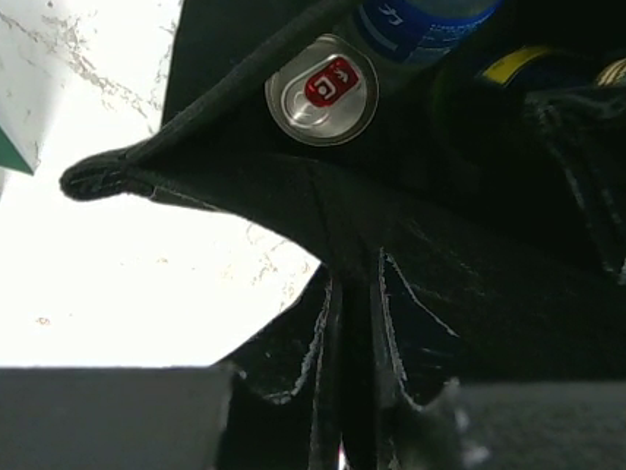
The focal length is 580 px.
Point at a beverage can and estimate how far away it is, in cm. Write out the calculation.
Position in the image: (321, 98)
Edges: (284, 130), (369, 61)
Apparent span = √((369 - 284)² + (130 - 61)²) = 109 px
Physical span ≈ 5.0 cm
Depth = focal length × physical span / apparent span = 580 × 5.0 / 109 = 26.6 cm
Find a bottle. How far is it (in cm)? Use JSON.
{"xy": [424, 10], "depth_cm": 24.1}
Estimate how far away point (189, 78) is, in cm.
37.1
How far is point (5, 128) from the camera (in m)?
0.35
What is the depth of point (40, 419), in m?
0.03
